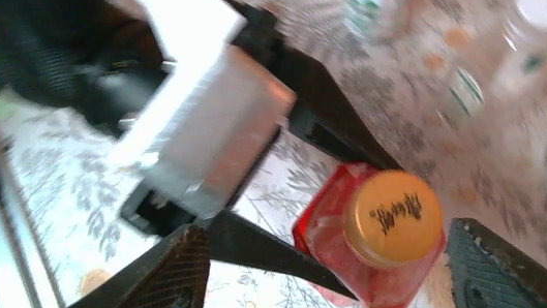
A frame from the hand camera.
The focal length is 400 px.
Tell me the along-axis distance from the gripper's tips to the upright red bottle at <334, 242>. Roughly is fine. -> 54 millimeters.
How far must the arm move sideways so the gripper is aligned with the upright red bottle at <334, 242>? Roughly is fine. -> 4 millimeters right.
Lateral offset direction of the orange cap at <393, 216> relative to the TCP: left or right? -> Right.
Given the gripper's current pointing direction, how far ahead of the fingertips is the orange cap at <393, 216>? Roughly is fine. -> 27 millimeters.
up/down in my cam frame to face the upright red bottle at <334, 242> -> Down.
